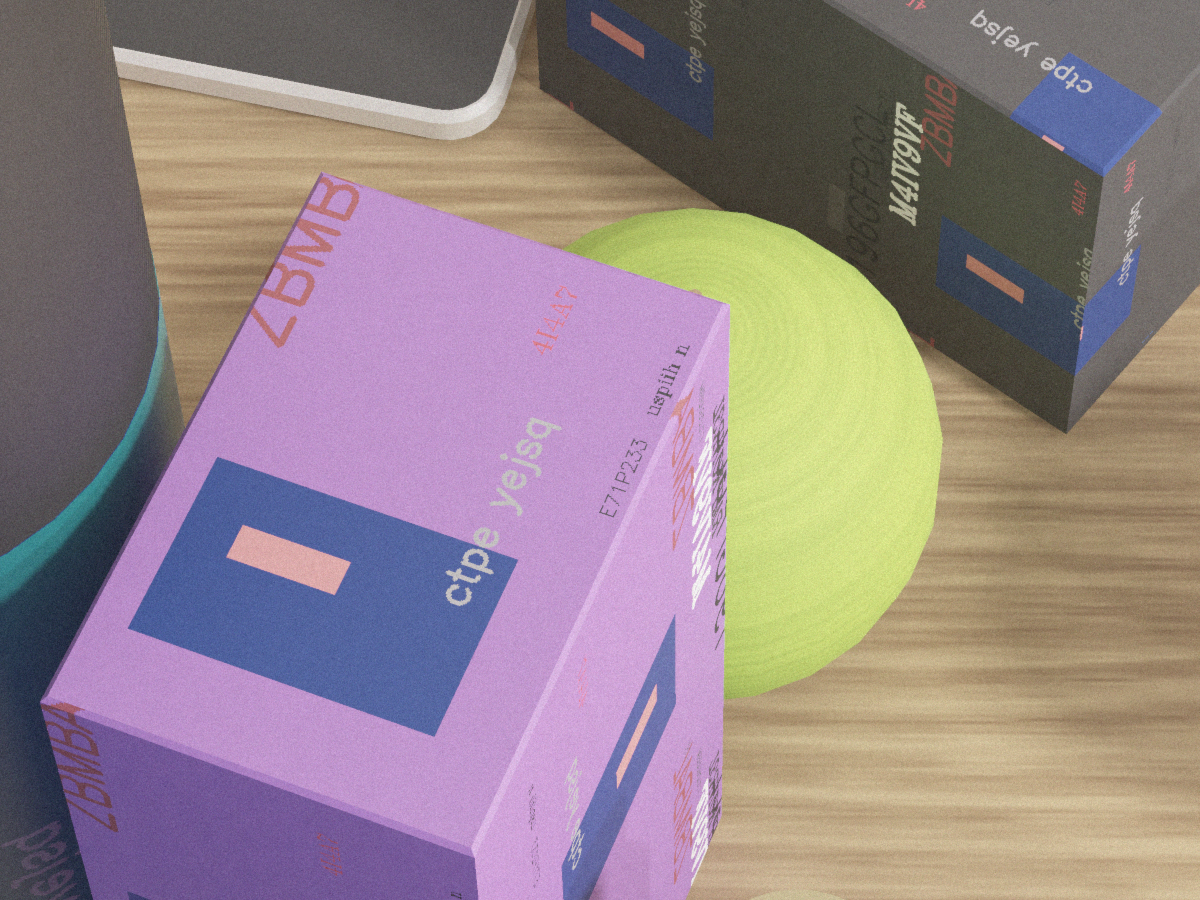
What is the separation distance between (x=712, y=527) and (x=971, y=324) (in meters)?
0.138

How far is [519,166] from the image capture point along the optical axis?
2.581 ft

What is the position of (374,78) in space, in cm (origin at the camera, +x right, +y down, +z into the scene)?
(-4.1, -6.8, 78.8)

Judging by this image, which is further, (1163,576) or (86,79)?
(1163,576)

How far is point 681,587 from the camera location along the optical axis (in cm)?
61.6

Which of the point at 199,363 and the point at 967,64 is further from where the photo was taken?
the point at 199,363

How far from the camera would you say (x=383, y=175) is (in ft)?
2.579

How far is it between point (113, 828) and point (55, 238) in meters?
0.093

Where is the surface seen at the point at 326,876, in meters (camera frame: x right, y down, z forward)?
(-0.036, 0.056, 0.564)

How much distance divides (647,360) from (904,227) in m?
0.171

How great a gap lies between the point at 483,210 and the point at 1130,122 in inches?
5.51

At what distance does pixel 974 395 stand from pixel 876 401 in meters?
0.080

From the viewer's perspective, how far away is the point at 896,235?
2.443ft

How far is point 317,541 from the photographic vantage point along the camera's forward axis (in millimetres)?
565

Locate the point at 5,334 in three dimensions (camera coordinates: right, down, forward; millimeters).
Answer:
(-73, -14, 530)

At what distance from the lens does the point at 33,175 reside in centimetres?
51.4

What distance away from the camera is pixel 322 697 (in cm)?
55.2

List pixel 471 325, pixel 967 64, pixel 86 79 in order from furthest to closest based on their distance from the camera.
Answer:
pixel 967 64 > pixel 471 325 > pixel 86 79

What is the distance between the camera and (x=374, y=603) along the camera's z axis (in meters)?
0.559

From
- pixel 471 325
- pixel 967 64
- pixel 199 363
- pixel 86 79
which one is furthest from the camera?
pixel 199 363

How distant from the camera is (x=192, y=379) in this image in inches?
30.07

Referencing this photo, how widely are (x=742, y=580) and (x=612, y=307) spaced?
0.335 ft
